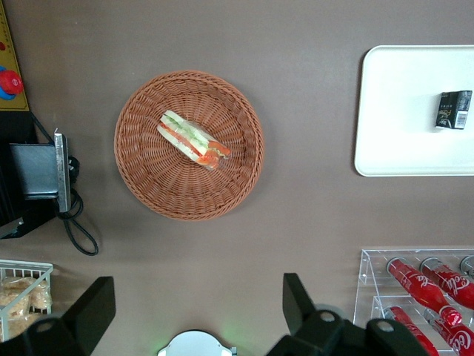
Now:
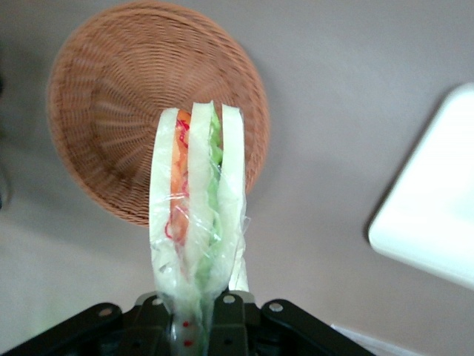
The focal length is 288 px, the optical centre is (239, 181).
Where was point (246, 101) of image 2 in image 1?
[238, 110]
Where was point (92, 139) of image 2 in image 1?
[147, 176]
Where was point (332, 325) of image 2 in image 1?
[363, 249]
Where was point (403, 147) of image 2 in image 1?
[352, 101]
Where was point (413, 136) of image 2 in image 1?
[355, 91]
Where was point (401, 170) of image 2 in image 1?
[358, 116]
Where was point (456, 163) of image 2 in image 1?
[391, 97]
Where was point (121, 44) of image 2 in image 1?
[149, 107]
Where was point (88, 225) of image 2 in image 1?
[161, 242]
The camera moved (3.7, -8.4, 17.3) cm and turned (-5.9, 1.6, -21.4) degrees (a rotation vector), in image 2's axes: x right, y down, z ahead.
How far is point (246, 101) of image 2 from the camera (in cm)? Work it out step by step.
In image 1: (238, 110)
Lens distortion: small
Corrected for the turn = (238, 110) rotated by (5.9, -1.6, 21.4) degrees = (262, 82)
Shift in y = 82 - 101 = -19 px
Pixels from centre = 82 - 181 = -99 px
Depth = (focal length × move down - pixels from centre × move ahead) / shift = (288 × (-8.4) - (-99) × 17.3) / (-19) = (-2419.2 - (-1712.7)) / (-19) = -706.5 / (-19) = 37.2 cm
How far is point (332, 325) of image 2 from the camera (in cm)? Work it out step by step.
In image 1: (363, 249)
Lens distortion: small
Corrected for the turn = (363, 249) rotated by (5.9, -1.6, 21.4) degrees = (324, 256)
Shift in y = 256 - 325 = -69 px
Pixels from centre = 256 - 181 = 75 px
Depth = (focal length × move down - pixels from centre × move ahead) / shift = (288 × (-8.4) - 75 × 17.3) / (-69) = (-2419.2 - 1297.5) / (-69) = -3716.7 / (-69) = 53.9 cm
